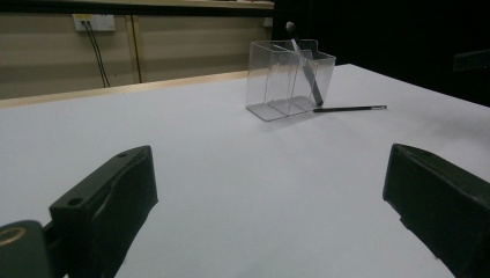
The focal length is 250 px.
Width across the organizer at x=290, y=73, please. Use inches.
5.1 inches
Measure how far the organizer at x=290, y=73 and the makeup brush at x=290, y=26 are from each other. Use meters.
0.088 meters
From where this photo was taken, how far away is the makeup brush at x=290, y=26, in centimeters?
37.7 centimeters
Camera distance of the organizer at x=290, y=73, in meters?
0.342 meters
